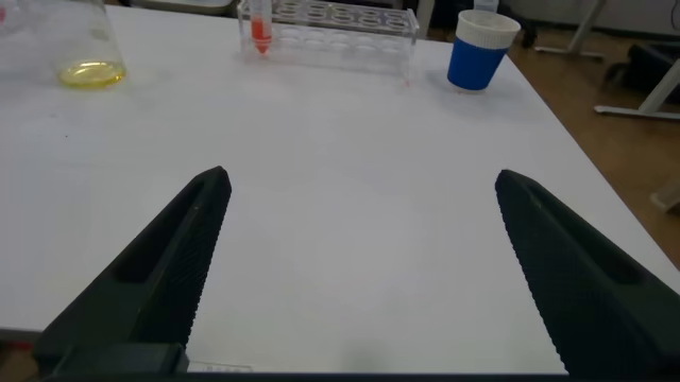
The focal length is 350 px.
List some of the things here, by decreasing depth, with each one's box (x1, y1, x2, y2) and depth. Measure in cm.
clear plastic tube rack: [237, 0, 419, 80], 48.5 cm
test tube: [250, 0, 272, 55], 47.9 cm
blue paper cup: [447, 10, 521, 92], 42.5 cm

